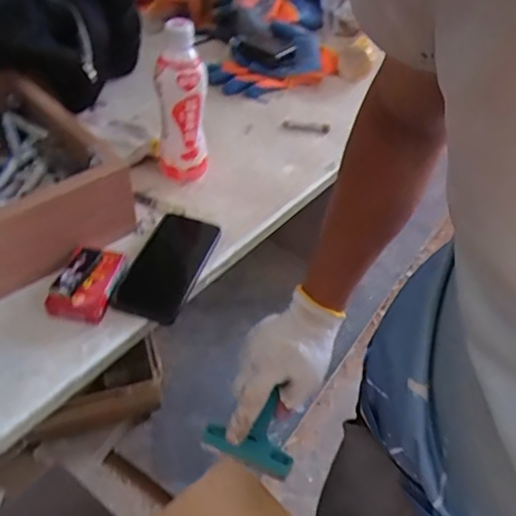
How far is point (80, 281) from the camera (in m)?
0.56
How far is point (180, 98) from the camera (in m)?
0.65
